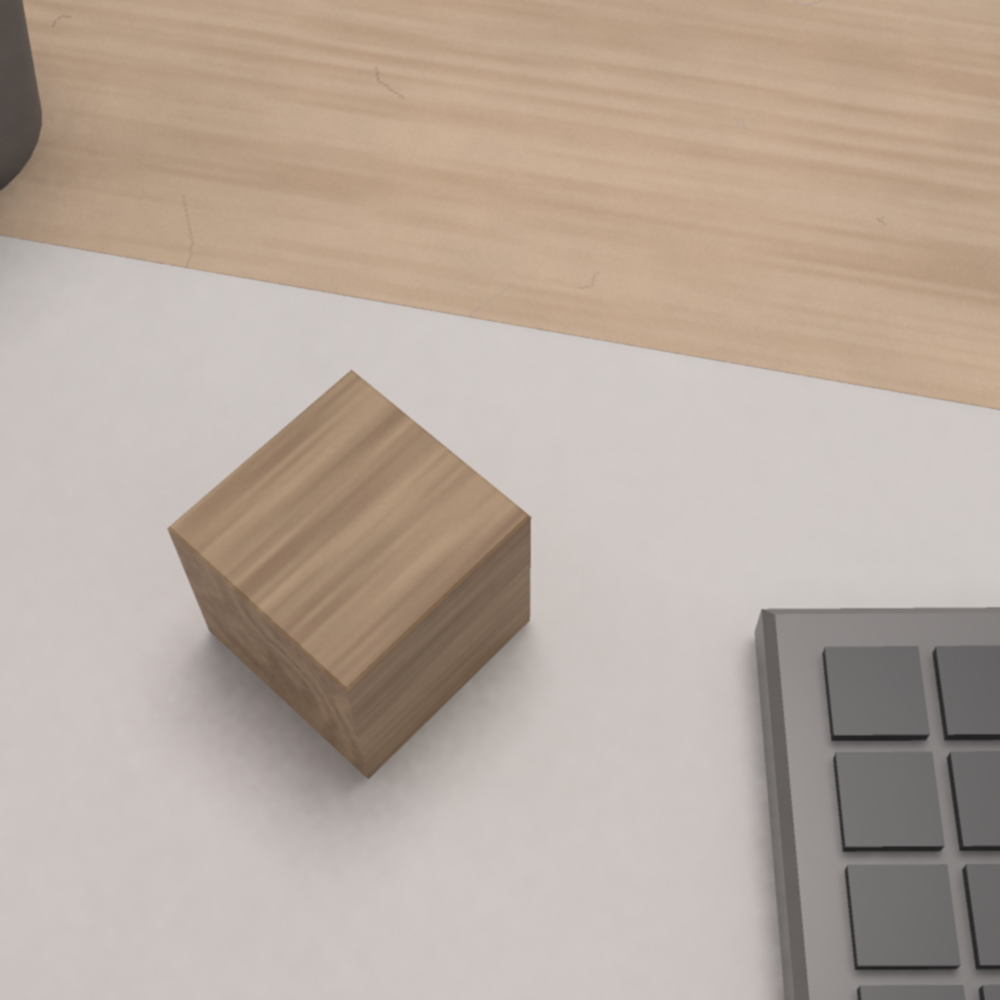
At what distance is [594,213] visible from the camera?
0.349m

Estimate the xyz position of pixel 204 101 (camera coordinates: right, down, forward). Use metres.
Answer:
(-0.065, -0.088, 0.365)

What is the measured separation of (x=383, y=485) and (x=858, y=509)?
0.098m

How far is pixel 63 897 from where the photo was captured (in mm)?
281

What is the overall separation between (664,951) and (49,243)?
19.2cm

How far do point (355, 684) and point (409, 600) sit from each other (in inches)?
0.63

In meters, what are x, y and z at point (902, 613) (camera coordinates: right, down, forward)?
(0.071, 0.020, 0.289)

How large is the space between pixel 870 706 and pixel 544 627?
6.1 cm

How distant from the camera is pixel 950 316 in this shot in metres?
0.336

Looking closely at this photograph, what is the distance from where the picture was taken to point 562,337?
13.18 inches

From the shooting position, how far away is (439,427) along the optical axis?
0.325 metres

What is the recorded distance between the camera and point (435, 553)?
265 mm

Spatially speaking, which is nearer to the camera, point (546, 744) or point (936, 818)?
point (936, 818)

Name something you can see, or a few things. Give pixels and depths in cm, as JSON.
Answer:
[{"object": "block", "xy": [359, 570], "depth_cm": 26.4}]

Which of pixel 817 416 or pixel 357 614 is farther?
pixel 817 416

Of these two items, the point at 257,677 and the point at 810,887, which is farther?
the point at 257,677

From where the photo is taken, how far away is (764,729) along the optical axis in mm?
290

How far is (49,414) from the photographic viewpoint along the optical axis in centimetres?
32.7
